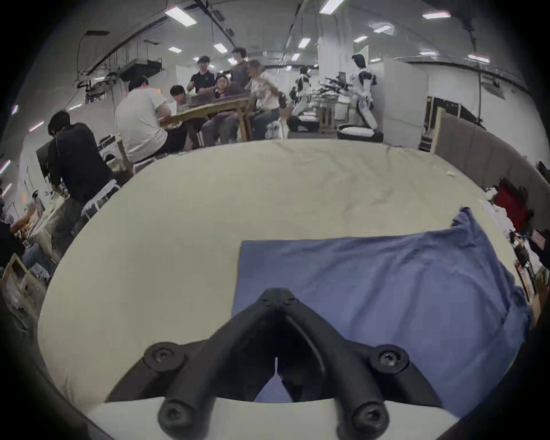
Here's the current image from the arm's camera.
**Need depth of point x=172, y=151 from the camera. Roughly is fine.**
The camera sees point x=172, y=151 at a depth of 125 cm.

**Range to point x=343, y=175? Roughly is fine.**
In this image, the depth of point x=343, y=175 is roughly 43 cm.

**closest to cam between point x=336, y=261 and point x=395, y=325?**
Of point x=395, y=325 and point x=336, y=261, the one nearer the lens is point x=395, y=325.

